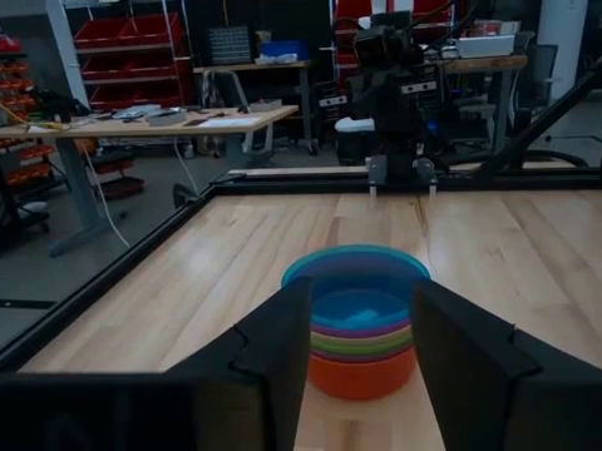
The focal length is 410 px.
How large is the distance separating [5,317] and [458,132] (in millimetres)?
2978

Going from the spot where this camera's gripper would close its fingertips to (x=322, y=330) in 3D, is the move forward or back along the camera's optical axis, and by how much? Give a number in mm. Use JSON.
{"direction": "forward", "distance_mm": 175}

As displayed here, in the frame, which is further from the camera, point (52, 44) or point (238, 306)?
point (52, 44)

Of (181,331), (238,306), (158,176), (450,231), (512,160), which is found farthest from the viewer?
(158,176)

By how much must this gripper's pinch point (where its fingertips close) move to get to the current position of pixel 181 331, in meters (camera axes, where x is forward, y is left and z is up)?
(0.315, 0.140, -0.088)

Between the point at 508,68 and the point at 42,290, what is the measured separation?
2.956m

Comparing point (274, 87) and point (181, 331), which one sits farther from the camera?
point (274, 87)

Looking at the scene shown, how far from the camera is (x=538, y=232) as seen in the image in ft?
1.830

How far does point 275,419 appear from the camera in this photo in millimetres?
64

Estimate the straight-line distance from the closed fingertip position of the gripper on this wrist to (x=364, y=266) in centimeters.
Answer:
27.0

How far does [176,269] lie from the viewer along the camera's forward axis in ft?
1.813

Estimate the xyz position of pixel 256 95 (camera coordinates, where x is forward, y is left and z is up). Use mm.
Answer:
(4494, 478, 1418)

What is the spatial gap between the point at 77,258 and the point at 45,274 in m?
0.215

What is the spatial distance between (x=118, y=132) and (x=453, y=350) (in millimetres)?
2467

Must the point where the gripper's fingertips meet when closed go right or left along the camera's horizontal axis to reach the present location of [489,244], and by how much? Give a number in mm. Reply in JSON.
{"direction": "right", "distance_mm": 239}

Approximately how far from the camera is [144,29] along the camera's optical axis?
184.04 inches

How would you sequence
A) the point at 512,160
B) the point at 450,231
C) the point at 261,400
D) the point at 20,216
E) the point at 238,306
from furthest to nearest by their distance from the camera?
1. the point at 20,216
2. the point at 512,160
3. the point at 450,231
4. the point at 238,306
5. the point at 261,400

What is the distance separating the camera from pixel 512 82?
230.7 centimetres

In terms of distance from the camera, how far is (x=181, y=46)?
4639 mm

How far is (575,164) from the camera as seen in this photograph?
79.9cm

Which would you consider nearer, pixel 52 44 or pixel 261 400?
pixel 261 400

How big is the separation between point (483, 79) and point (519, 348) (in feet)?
10.393

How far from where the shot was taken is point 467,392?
72 mm

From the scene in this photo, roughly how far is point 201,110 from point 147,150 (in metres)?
2.588

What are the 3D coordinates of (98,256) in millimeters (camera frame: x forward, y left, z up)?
(2778, 1334, -204)

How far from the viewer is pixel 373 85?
54.4cm

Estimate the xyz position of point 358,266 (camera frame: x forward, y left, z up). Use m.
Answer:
(0.376, -0.054, -0.038)
